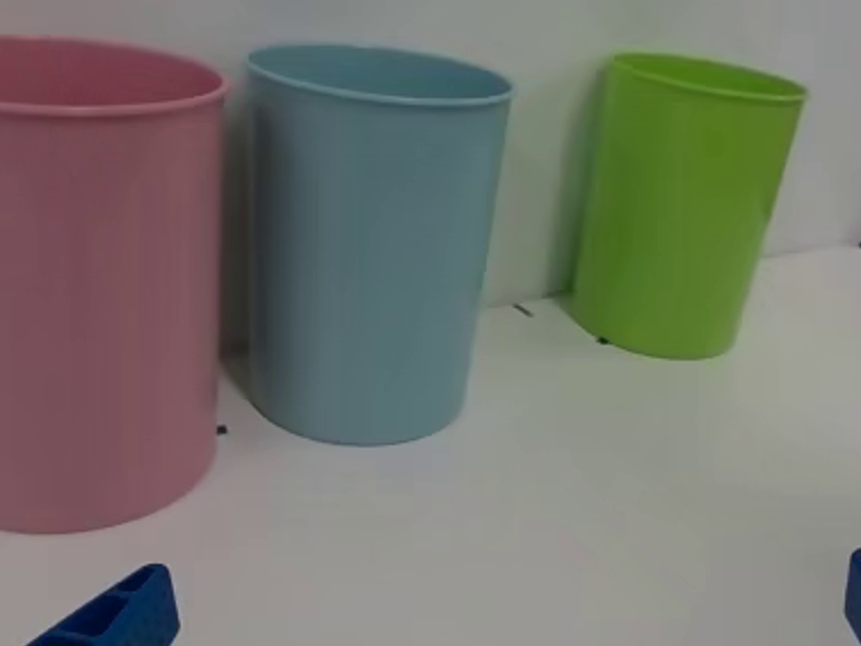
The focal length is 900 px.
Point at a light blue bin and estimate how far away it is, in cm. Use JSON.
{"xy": [373, 206], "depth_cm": 50.0}
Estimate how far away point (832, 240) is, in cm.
107.9
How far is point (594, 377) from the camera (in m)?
0.70
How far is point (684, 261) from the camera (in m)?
0.71
